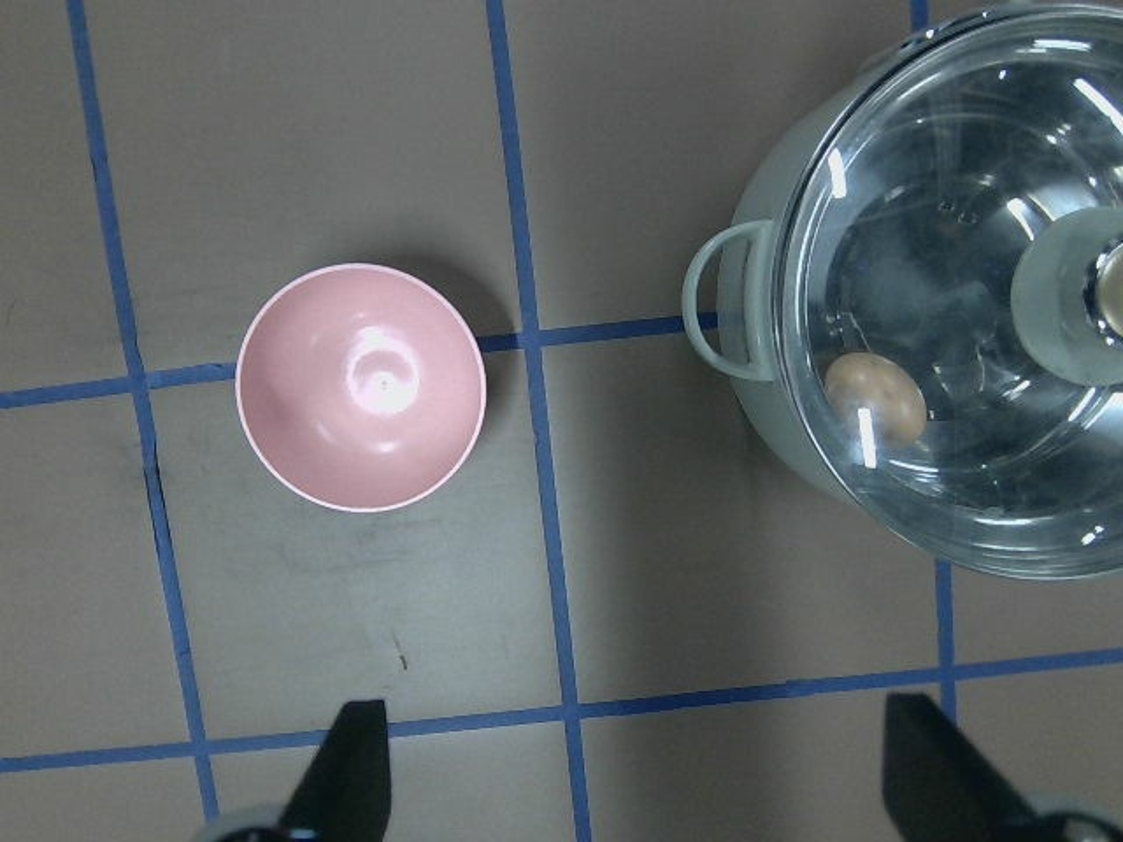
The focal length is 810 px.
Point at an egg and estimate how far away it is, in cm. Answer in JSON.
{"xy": [867, 381], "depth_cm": 41.6}
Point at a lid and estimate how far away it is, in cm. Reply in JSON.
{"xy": [950, 307], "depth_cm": 44.7}
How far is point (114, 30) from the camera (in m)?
0.468
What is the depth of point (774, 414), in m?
0.397
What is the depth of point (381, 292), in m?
0.456
